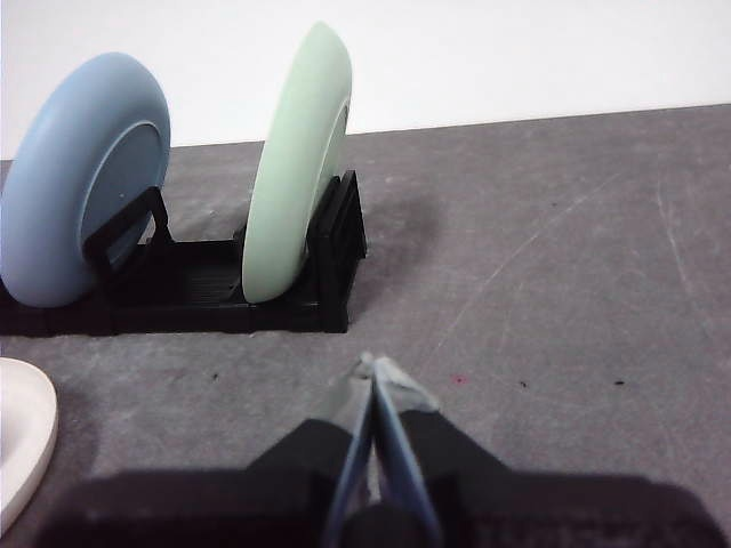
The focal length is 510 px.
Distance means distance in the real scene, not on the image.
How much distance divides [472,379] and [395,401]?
0.712ft

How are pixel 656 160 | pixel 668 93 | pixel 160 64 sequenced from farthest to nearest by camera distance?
pixel 160 64 → pixel 668 93 → pixel 656 160

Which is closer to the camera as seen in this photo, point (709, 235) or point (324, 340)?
point (324, 340)

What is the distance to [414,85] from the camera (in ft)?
2.36

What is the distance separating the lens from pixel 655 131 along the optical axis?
24.36 inches

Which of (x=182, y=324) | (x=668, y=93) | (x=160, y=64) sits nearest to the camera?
(x=182, y=324)

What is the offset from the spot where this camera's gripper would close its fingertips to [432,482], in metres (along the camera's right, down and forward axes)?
(0.008, 0.004, -0.061)

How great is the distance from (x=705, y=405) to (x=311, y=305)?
0.791ft

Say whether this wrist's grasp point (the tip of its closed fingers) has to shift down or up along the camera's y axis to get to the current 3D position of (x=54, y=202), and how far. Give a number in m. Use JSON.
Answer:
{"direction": "up", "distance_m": 0.068}

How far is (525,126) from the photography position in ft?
2.28

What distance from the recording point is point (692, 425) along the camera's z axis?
0.26 m

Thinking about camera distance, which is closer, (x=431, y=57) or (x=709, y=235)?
(x=709, y=235)

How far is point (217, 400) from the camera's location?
12.70 inches

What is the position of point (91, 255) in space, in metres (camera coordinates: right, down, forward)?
(-0.199, -0.012, 0.365)

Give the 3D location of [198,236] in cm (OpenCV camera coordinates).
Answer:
(-18.1, -3.7, 53.0)

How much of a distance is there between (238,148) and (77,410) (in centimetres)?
51.3

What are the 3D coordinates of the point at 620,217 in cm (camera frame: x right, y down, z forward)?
(21.6, -4.9, 45.5)

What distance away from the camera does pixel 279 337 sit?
0.37 metres

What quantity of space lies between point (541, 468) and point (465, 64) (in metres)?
0.58

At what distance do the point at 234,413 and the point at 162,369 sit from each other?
0.08 meters

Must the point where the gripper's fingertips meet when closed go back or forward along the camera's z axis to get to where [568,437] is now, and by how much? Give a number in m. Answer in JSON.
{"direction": "forward", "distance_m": 0.133}

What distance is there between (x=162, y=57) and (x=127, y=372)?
0.55 m

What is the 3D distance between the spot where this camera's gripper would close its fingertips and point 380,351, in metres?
0.21

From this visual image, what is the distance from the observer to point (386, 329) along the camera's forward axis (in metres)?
0.36

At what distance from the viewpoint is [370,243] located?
0.47m

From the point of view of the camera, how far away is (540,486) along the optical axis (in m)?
0.06
